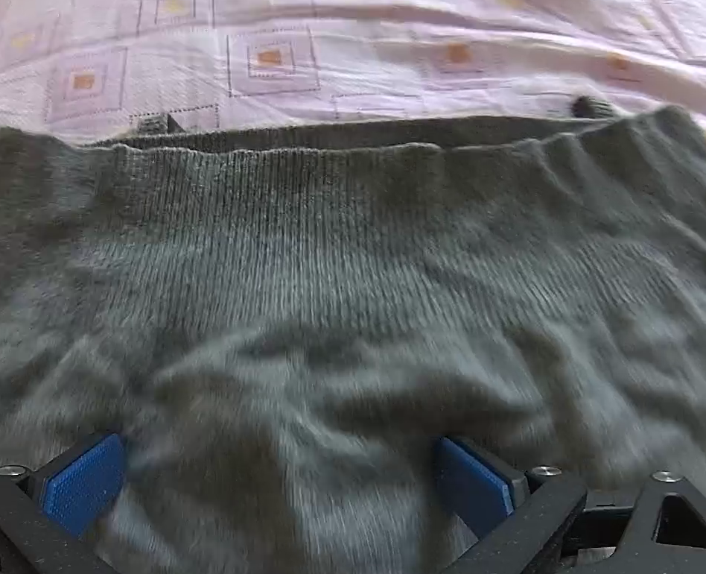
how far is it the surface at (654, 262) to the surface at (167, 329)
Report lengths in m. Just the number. 0.178
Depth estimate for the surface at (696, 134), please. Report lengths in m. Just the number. 0.217
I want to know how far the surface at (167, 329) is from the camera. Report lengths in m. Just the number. 0.169
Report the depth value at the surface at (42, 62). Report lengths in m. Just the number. 0.227
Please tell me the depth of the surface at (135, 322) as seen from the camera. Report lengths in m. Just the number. 0.170
